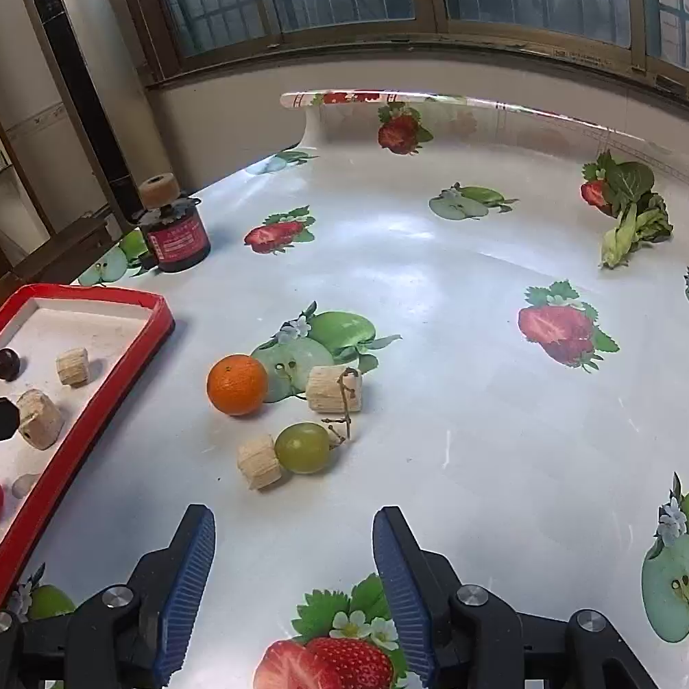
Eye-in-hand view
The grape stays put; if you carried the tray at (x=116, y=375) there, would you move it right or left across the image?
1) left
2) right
2
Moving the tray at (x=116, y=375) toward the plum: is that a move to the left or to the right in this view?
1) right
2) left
2
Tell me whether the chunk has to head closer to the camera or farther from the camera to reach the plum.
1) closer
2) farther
2
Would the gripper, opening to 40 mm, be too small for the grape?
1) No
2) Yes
1
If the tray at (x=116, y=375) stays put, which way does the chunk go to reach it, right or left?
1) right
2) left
2
